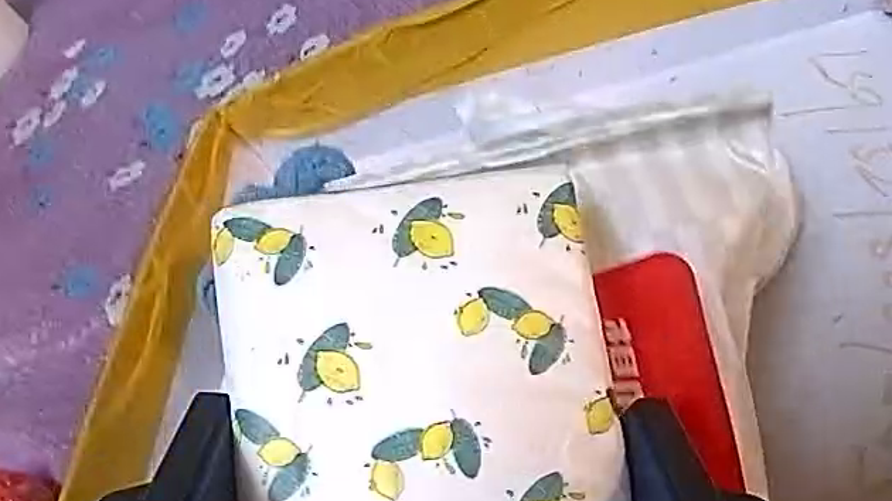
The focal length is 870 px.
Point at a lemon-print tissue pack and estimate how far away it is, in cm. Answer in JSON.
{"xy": [416, 361], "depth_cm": 11.0}
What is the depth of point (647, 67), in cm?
23.8
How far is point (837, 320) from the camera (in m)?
0.170
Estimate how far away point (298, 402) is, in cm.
10.9
